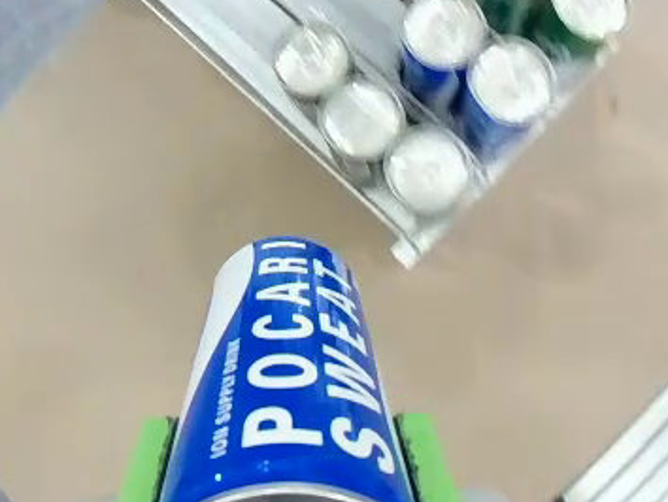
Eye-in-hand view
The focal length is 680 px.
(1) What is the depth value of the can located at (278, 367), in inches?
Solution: around 5.1 in
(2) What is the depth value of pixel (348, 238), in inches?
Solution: around 21.2 in
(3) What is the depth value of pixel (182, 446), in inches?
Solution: around 4.7 in
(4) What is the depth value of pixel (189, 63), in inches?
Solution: around 22.1 in
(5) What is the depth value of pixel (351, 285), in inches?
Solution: around 7.4 in
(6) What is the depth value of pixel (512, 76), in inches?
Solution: around 15.2 in
